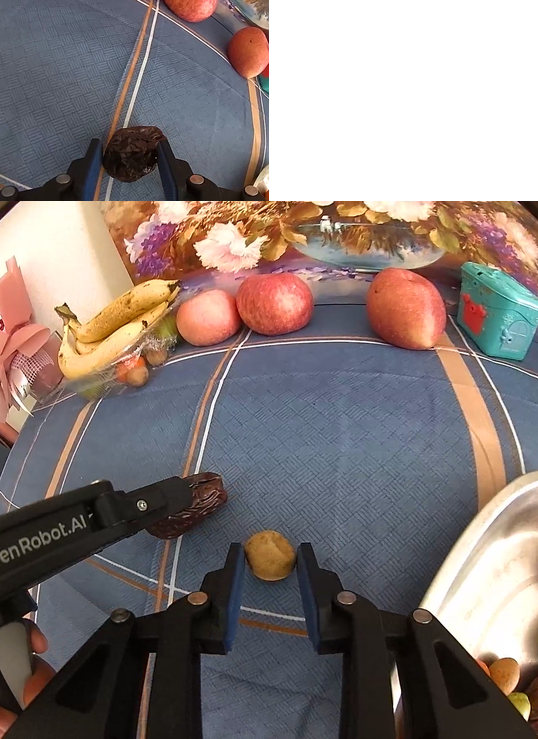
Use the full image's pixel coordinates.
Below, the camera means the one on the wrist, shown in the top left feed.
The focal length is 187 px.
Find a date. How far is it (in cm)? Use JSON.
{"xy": [131, 152], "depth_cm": 11.6}
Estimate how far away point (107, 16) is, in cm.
17.9
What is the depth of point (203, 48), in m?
0.231
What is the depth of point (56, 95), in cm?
13.6
